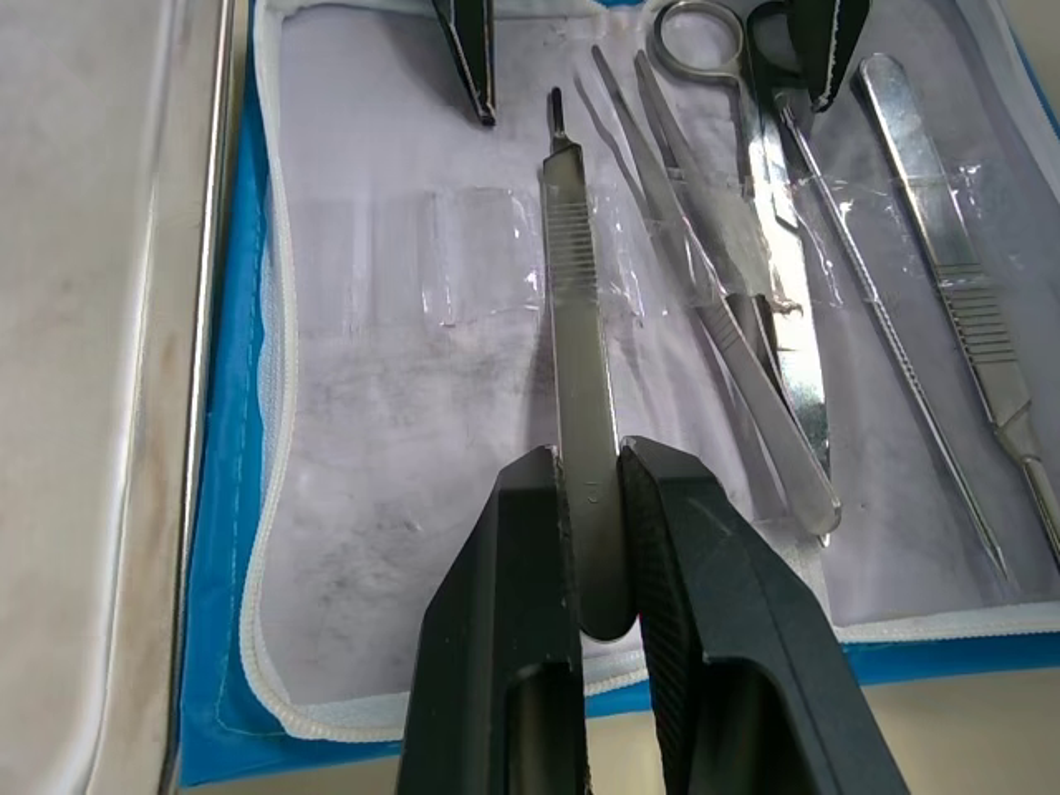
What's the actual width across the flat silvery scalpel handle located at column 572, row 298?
0.4 in
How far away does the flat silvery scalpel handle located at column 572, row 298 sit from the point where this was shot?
5.2 in
